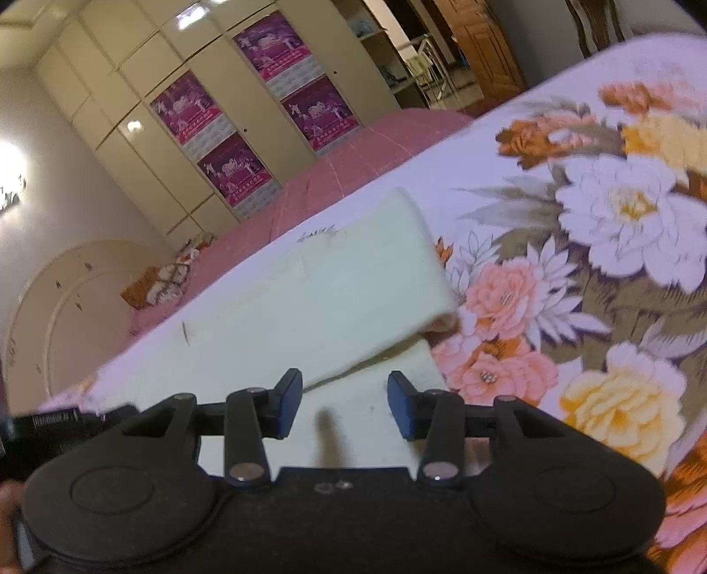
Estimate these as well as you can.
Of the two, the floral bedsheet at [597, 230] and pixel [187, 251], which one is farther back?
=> That would be pixel [187, 251].
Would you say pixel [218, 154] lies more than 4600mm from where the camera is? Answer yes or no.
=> No.
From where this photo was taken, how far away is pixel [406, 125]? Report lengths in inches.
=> It's roughly 52.8in from the lens.
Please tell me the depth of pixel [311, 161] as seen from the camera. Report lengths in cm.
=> Somewhere near 224.0cm.
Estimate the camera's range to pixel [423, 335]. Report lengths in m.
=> I'd estimate 0.179m.
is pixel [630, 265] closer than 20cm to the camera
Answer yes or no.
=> Yes.
